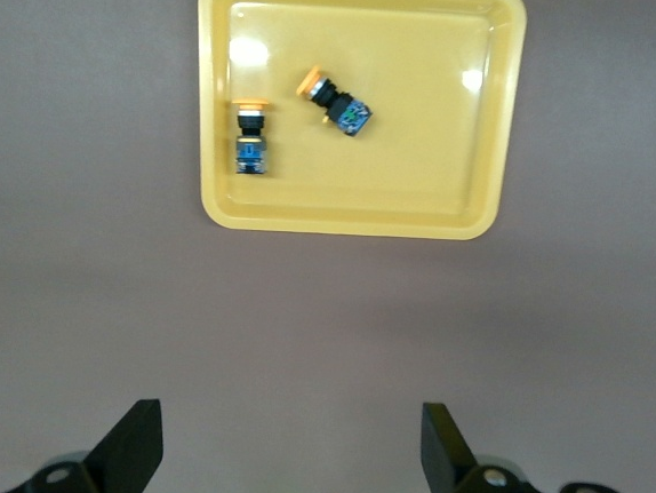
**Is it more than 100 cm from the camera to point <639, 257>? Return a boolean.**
False

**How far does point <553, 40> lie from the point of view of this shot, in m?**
0.481 m

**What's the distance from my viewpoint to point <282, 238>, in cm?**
53.1 cm

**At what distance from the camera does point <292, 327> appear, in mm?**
559 mm

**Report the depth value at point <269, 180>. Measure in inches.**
20.3 in

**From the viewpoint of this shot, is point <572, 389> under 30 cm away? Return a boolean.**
False

